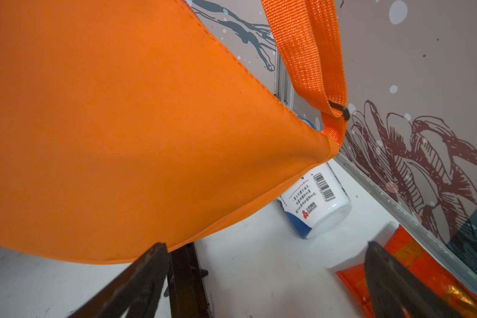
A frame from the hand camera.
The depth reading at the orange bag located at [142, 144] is 10.5 centimetres.
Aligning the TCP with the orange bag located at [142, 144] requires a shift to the left.
